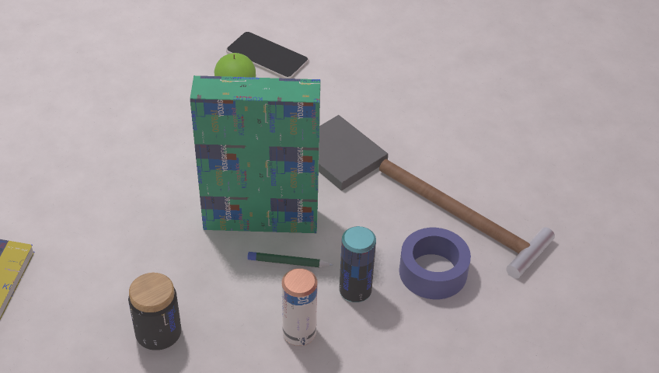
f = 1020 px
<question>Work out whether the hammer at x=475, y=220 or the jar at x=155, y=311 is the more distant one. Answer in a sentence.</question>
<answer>I'd go with the hammer.</answer>
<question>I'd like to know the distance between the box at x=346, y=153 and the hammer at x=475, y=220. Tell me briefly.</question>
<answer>Looks like 0.27 metres.</answer>
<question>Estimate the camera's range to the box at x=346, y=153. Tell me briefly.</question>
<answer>Roughly 1.85 metres from the viewpoint.</answer>
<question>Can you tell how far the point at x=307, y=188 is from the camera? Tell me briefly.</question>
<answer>Roughly 1.67 metres from the viewpoint.</answer>
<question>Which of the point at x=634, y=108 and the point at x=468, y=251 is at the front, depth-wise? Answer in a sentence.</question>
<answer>That would be the point at x=468, y=251.</answer>
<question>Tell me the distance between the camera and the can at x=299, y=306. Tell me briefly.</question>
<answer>Estimated at 1.51 metres.</answer>
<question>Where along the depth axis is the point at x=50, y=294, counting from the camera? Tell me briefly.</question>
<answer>Roughly 1.65 metres.</answer>
